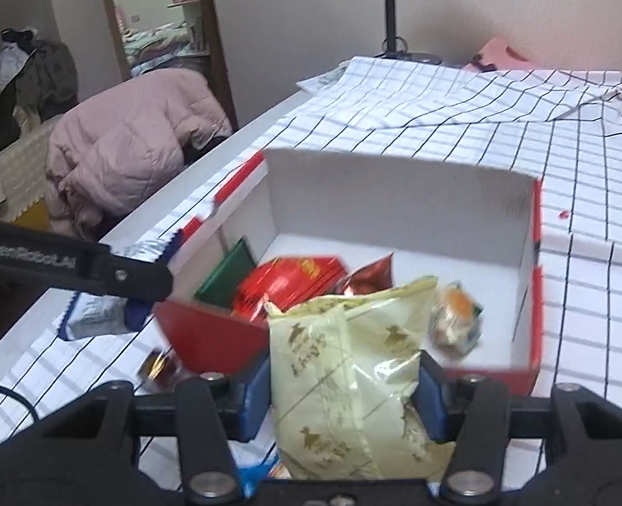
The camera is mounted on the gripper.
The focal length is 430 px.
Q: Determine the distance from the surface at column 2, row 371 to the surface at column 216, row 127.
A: 36.5 inches
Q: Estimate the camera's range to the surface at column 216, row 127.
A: 46.5 inches
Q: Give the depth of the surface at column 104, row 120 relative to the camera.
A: 42.0 inches
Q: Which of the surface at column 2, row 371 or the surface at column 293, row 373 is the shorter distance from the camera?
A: The surface at column 293, row 373
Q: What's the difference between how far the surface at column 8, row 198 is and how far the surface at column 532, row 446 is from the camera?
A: 49.4 inches
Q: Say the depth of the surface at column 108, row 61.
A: 76.8 inches
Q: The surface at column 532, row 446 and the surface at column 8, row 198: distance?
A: 76.6 inches
